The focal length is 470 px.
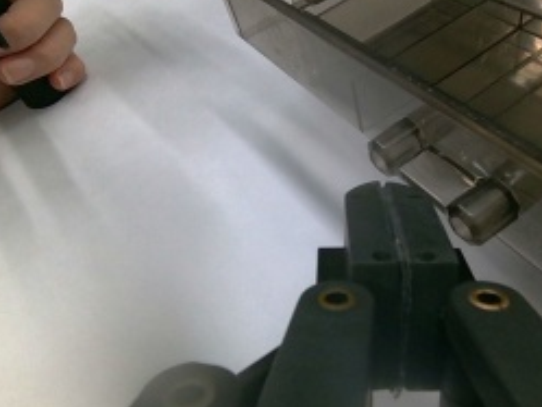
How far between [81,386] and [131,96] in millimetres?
148

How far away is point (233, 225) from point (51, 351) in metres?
0.072

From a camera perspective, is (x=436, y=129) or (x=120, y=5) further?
(x=120, y=5)

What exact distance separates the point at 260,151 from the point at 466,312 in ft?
0.478

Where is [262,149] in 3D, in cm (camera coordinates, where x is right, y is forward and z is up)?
(-0.3, 19.9, 2.3)

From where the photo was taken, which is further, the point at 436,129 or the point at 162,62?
the point at 162,62

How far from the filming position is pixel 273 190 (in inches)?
7.17

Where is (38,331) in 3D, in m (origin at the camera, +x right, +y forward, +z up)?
(-0.079, 0.177, -0.044)

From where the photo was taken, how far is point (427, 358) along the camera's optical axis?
7.2 centimetres

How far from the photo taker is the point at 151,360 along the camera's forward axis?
0.155 m

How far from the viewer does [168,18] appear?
297 millimetres

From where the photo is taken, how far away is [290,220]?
0.171 m

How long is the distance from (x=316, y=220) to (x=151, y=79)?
14.0 cm

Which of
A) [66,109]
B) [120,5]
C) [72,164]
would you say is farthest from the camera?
[120,5]

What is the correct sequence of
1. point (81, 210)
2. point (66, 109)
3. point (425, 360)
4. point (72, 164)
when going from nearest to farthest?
point (425, 360)
point (81, 210)
point (72, 164)
point (66, 109)

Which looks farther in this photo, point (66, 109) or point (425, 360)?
point (66, 109)

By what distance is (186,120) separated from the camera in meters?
0.227

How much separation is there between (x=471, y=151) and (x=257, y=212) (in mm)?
106

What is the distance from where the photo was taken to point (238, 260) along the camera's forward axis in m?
0.167

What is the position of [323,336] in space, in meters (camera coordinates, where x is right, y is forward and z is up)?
(0.007, 0.061, -0.017)

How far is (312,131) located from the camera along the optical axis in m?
0.196

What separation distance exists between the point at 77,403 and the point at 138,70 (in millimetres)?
176

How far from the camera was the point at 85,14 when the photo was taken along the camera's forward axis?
33.6 centimetres
